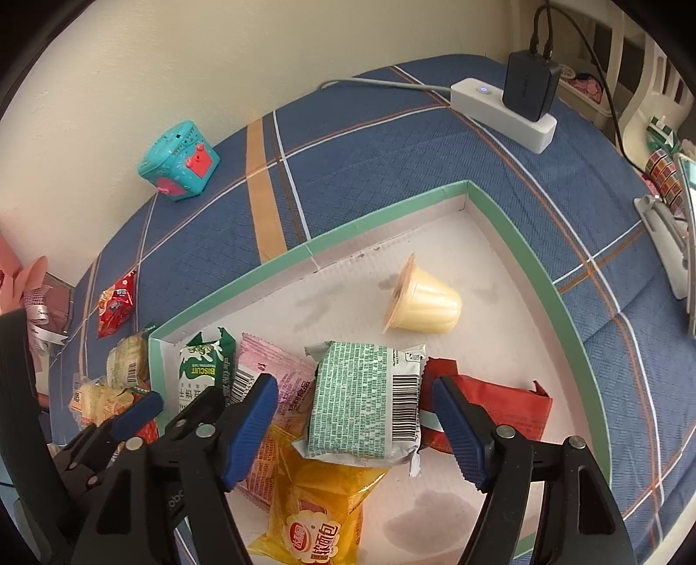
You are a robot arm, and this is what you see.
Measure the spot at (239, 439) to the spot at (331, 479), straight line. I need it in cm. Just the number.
6.1
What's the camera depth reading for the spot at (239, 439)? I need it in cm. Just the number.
7.0
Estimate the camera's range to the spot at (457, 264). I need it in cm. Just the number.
16.9
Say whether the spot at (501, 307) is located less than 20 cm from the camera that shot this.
yes
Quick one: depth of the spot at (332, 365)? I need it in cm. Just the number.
13.0
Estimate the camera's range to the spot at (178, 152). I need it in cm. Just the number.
22.4
